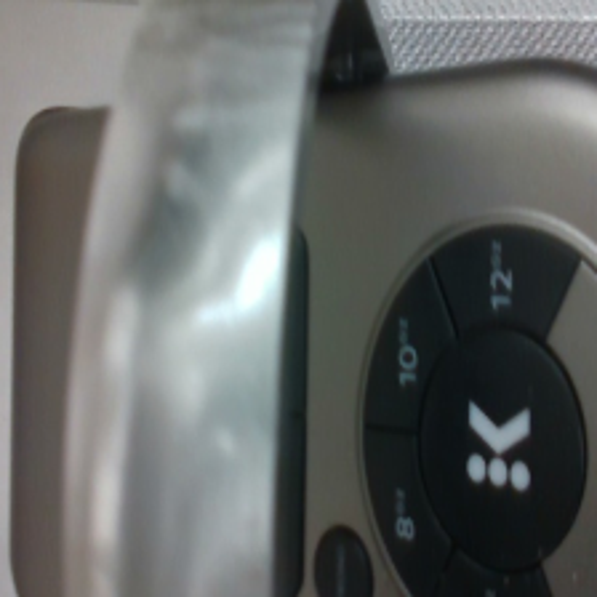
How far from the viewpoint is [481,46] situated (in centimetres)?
49.0

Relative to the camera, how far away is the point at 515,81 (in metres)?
0.107

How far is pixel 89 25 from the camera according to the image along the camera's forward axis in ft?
1.522

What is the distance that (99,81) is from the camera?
464 mm

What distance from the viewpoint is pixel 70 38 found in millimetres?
463

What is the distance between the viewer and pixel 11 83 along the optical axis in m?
0.460
